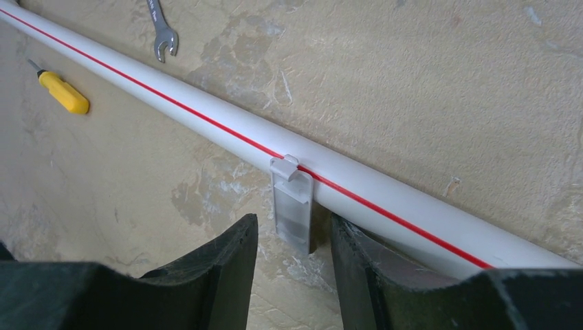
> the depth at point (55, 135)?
33.1 centimetres
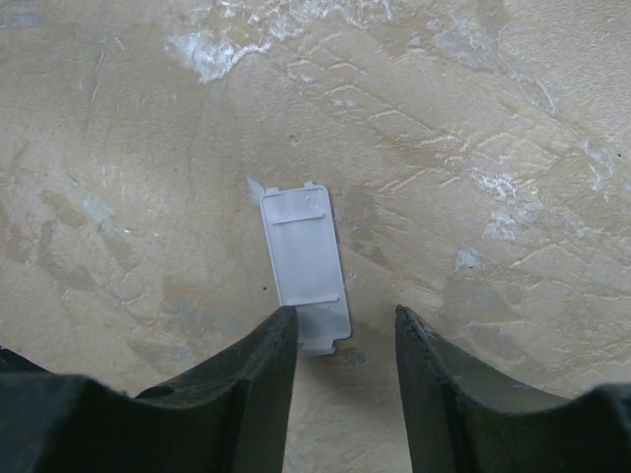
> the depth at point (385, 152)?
14.1 centimetres
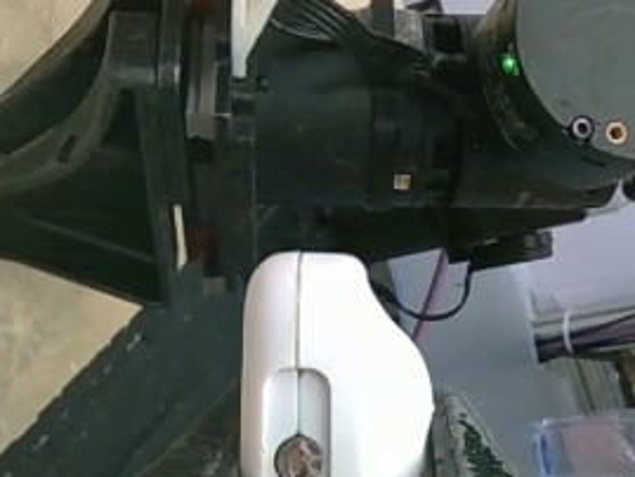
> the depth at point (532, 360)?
84.9 centimetres
